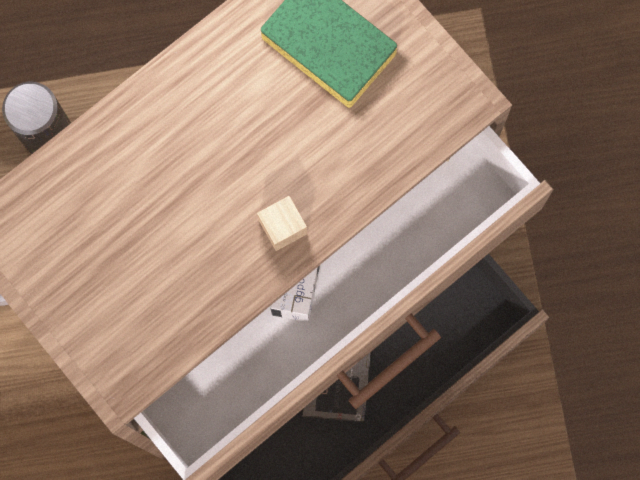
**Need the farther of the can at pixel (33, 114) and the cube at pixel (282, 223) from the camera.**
can

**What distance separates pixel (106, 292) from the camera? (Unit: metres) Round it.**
1.4

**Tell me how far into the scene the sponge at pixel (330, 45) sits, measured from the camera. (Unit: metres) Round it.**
1.4

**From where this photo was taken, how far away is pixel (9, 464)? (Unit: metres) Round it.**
1.9

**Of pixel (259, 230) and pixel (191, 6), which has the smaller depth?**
pixel (259, 230)

